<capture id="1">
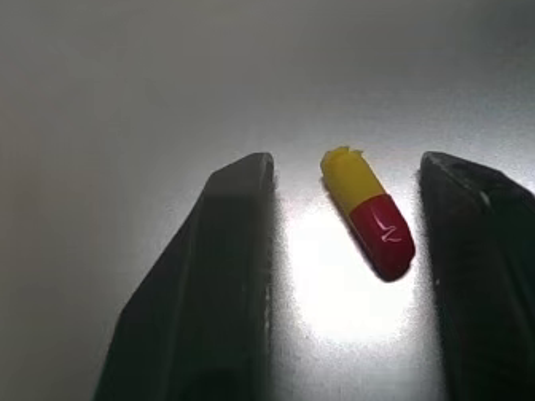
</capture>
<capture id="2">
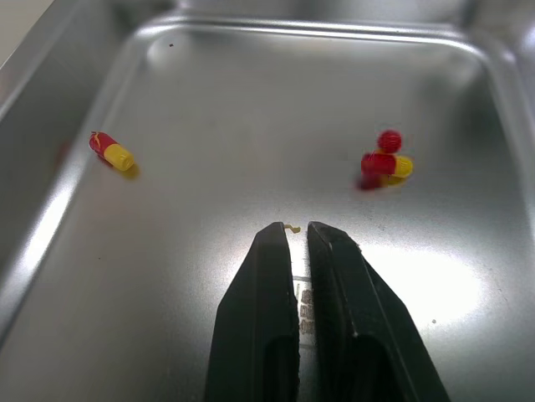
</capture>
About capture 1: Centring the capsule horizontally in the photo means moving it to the left.
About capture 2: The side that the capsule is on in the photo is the left.
